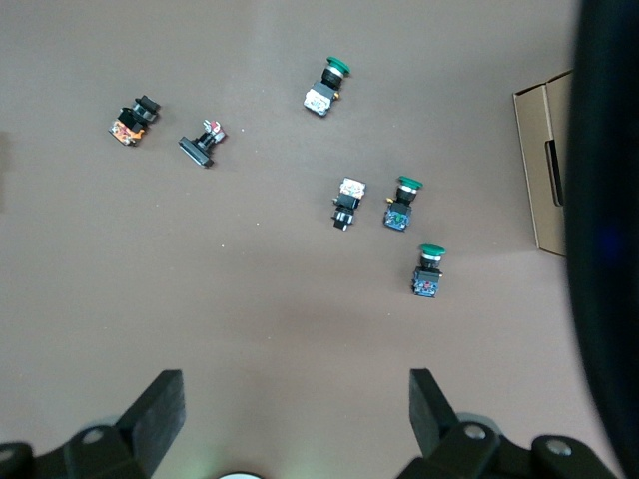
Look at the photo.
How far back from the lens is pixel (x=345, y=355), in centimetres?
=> 64.4 cm
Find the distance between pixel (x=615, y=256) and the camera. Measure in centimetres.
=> 29.6 cm
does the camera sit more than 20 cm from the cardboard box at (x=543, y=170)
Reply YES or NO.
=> YES
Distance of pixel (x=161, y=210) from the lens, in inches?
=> 24.2 in
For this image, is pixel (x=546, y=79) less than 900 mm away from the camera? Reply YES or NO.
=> YES
